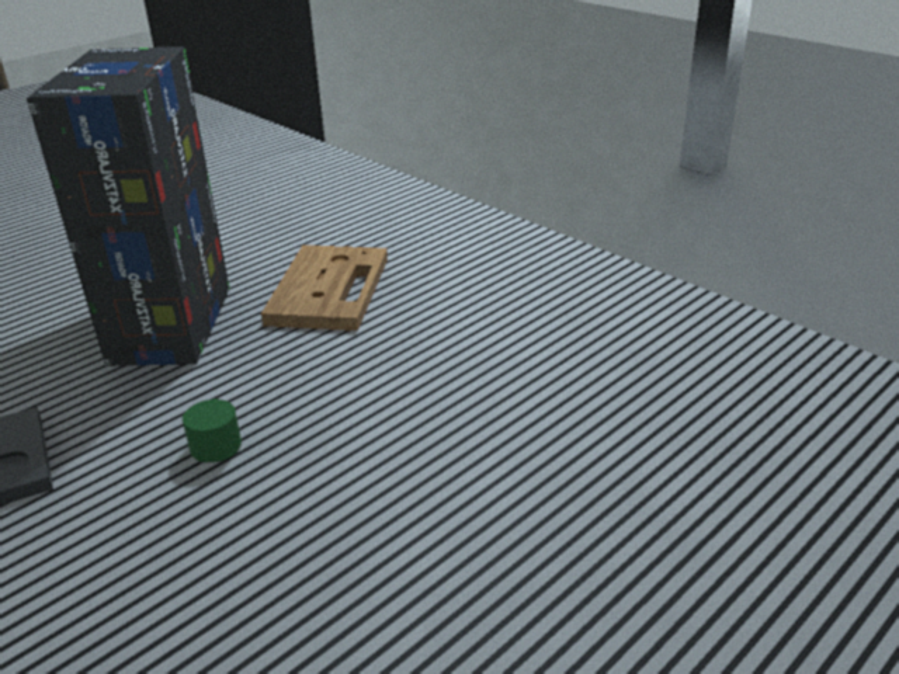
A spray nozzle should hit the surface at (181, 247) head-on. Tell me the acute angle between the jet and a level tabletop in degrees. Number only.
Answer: 0
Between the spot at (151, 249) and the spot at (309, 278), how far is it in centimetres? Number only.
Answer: 18
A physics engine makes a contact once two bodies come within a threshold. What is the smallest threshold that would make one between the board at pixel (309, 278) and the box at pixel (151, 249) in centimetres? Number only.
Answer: 4
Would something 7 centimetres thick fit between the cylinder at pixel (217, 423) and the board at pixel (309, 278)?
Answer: yes
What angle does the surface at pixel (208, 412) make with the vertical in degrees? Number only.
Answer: 90
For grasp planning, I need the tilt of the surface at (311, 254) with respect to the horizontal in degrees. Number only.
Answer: 0
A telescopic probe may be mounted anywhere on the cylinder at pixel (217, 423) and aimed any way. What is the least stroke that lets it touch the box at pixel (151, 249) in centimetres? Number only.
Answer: 9
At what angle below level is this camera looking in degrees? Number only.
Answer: 33
